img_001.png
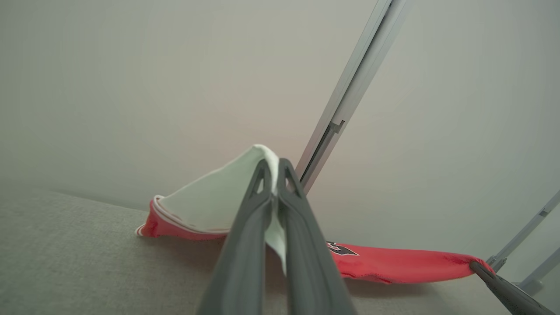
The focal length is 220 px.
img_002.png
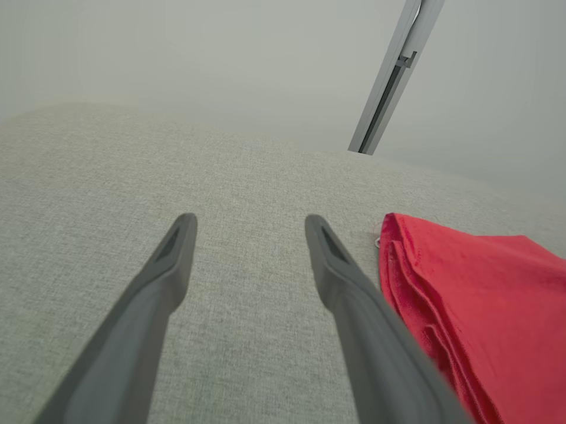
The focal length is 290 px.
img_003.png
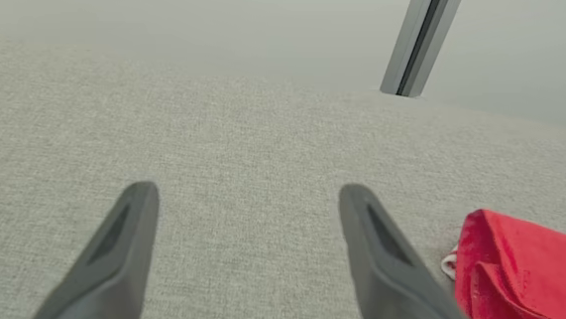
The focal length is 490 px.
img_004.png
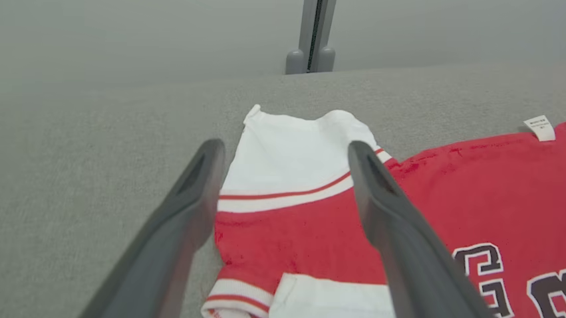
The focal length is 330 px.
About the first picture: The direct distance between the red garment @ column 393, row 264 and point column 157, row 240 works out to 0.300 metres.
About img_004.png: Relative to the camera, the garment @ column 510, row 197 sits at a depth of 0.294 metres.
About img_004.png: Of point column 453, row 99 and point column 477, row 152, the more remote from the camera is point column 453, row 99.
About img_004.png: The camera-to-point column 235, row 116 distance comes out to 0.361 metres.
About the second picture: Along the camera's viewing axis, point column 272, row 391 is 0.153 metres out.
